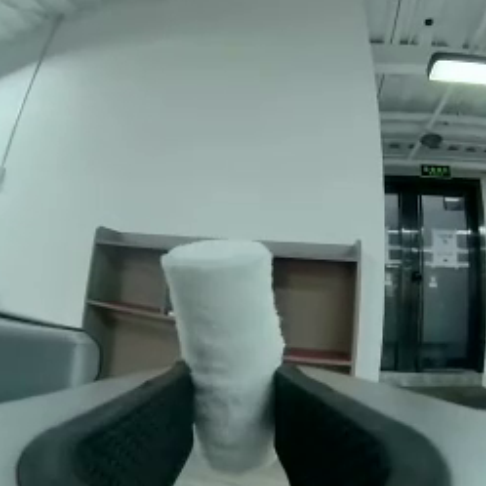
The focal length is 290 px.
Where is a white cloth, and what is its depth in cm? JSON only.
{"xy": [217, 280], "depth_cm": 9.3}
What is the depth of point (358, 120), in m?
0.984
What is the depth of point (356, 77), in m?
1.028
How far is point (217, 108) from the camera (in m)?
1.142
